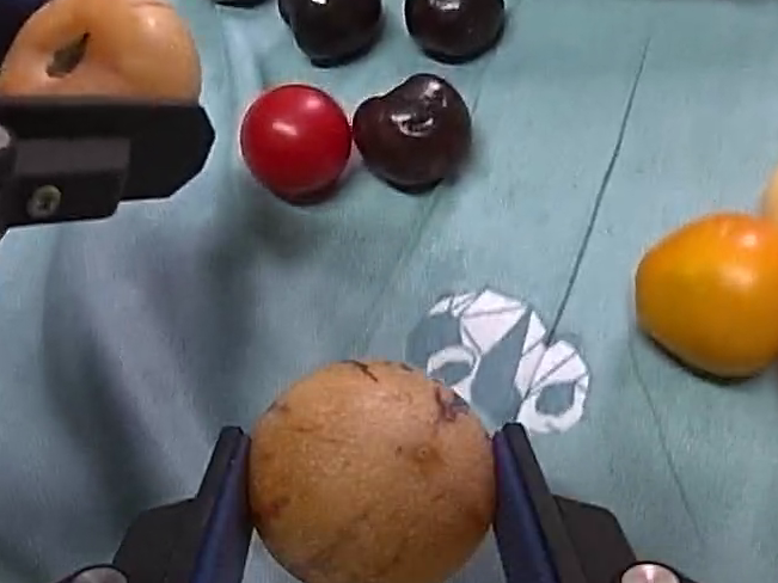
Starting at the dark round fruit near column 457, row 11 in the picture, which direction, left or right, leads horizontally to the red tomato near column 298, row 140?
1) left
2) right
1) left
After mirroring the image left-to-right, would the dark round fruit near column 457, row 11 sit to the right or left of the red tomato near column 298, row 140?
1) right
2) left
2) left
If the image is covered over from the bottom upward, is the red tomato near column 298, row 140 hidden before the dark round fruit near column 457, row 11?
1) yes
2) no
1) yes
